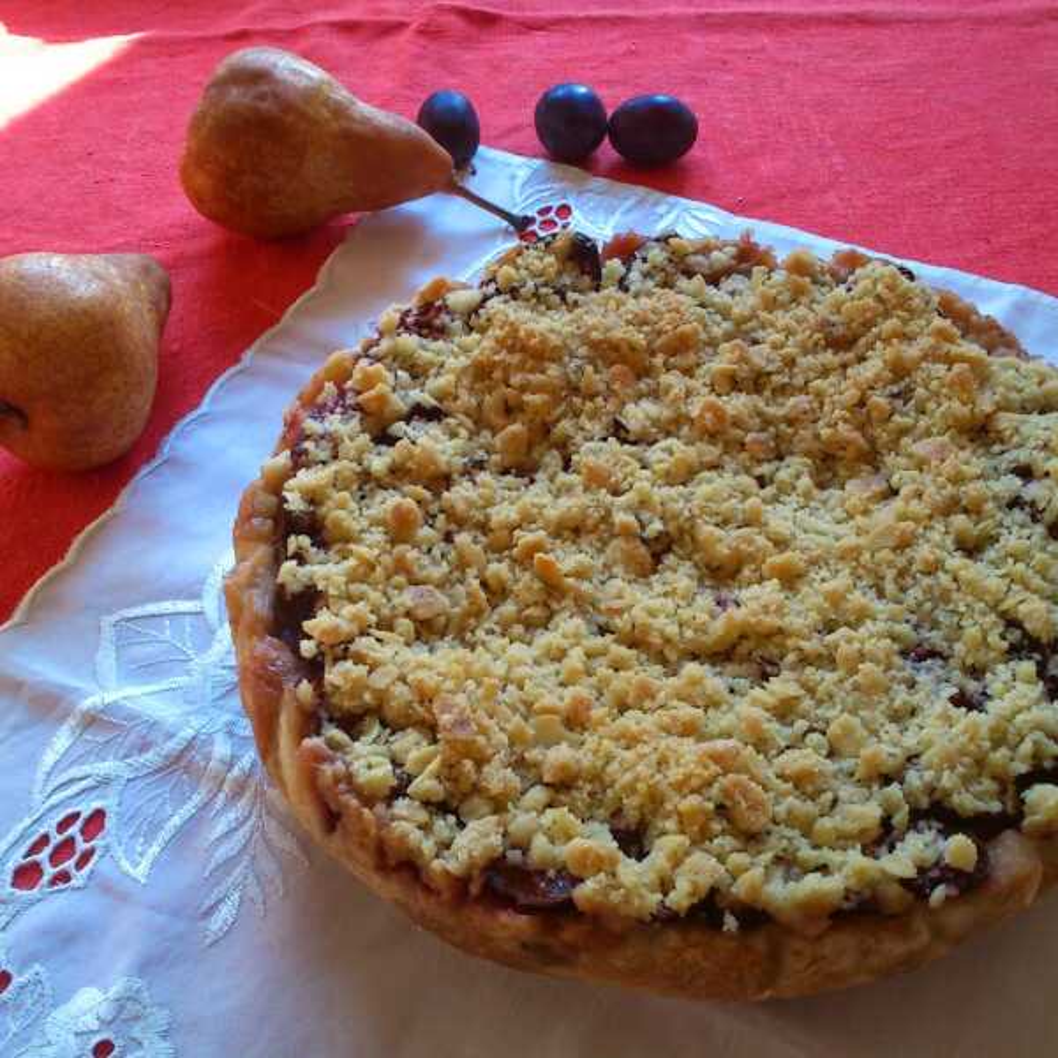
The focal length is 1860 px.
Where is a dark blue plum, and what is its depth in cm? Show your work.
Location: (653, 129)
Edges: (610, 133), (697, 126)
Size in the image = √((697 − 610)² + (133 − 126)²) = 87 px
Actual size ≈ 3.4 cm
Depth = focal length × actual size / size in the image = 1860 × 3.4 / 87 = 72.7 cm
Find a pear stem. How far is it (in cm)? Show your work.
Location: (491, 207)
Edges: (448, 186), (528, 226)
Size in the image = √((528 − 448)² + (226 − 186)²) = 89 px
Actual size ≈ 3.4 cm
Depth = focal length × actual size / size in the image = 1860 × 3.4 / 89 = 71.1 cm
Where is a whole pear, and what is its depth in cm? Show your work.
Location: (297, 147)
Edges: (187, 133), (448, 168)
Size in the image = √((448 − 187)² + (168 − 133)²) = 263 px
Actual size ≈ 9.8 cm
Depth = focal length × actual size / size in the image = 1860 × 9.8 / 263 = 69.3 cm
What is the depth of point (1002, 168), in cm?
72.8
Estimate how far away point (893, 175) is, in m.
0.732
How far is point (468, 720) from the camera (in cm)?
51.5
